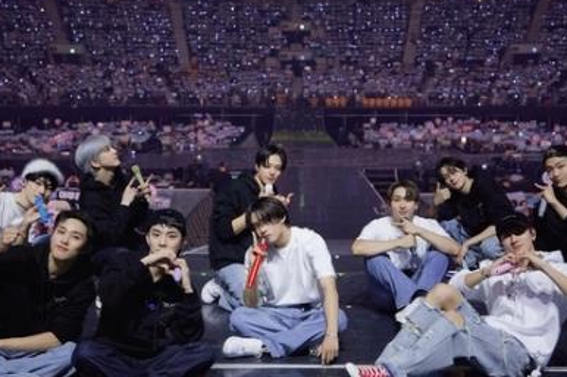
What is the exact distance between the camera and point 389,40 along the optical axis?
39835mm

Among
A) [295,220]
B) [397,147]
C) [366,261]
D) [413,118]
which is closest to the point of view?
[366,261]

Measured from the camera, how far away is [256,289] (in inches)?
201

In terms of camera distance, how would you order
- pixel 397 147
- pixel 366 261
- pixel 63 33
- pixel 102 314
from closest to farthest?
pixel 102 314 < pixel 366 261 < pixel 397 147 < pixel 63 33

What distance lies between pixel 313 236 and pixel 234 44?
35541mm

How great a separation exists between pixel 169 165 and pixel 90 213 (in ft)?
50.9

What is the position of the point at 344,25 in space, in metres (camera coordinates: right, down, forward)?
(3.24, -8.65, 41.11)

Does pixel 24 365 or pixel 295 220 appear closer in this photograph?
pixel 24 365

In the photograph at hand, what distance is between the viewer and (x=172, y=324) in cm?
430

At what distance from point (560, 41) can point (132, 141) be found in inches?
895

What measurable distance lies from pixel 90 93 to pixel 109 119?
2.33 metres

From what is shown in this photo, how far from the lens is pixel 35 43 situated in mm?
37328

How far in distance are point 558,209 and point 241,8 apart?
38061 millimetres

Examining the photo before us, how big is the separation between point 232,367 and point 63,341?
1100mm

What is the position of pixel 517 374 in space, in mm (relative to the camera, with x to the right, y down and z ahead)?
(1383, 1101, 4531)

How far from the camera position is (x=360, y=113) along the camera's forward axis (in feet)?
101

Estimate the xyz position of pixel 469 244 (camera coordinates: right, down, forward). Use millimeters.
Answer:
(1476, 443, 6117)

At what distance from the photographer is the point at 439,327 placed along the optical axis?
419 centimetres

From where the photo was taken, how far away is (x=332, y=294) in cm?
470

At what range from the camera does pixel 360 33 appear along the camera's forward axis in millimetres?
40600

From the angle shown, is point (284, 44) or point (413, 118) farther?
point (284, 44)

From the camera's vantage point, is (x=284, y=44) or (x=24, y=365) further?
(x=284, y=44)

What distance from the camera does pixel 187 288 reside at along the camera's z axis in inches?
165
